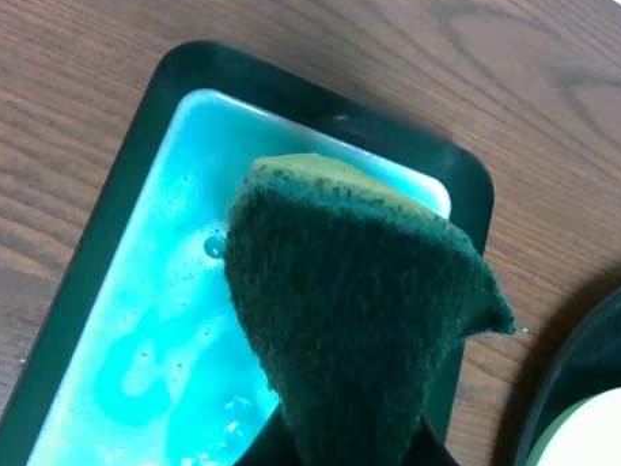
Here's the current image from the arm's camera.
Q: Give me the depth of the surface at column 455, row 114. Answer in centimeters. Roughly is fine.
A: 29 centimeters.
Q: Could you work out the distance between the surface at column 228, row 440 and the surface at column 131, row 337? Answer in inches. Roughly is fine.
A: 3 inches.
